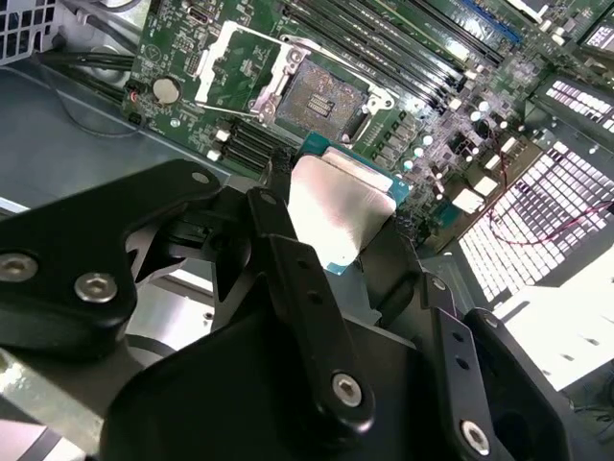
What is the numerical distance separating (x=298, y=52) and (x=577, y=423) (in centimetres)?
27.1

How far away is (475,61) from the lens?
28.6cm

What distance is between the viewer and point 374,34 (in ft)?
0.907

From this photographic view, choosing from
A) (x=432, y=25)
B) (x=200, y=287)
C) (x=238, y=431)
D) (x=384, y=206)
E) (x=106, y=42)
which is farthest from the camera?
(x=106, y=42)

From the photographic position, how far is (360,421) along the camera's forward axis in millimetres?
57

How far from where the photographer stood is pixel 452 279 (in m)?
0.310

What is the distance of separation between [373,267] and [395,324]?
3.5 centimetres

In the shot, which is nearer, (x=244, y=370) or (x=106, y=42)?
(x=244, y=370)

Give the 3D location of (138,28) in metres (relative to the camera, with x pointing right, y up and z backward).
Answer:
(-0.130, 0.156, -0.293)

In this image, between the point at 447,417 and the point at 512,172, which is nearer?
the point at 447,417

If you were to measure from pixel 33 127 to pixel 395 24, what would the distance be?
0.264 m

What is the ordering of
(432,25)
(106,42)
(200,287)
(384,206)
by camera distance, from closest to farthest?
(384,206), (200,287), (432,25), (106,42)

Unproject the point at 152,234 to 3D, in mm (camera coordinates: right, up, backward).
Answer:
(-36, -1, -88)

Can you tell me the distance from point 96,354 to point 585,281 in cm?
24.8

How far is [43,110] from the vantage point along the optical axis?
0.275 meters

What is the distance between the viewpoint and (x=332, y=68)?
0.291m

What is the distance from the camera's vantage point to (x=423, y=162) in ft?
1.107

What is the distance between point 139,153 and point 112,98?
6.8 centimetres

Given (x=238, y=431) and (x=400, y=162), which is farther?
(x=400, y=162)

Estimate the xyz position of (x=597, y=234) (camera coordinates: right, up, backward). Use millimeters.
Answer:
(174, -4, -224)

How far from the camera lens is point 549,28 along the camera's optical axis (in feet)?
0.733

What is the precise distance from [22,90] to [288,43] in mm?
201

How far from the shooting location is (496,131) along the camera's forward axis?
317 mm
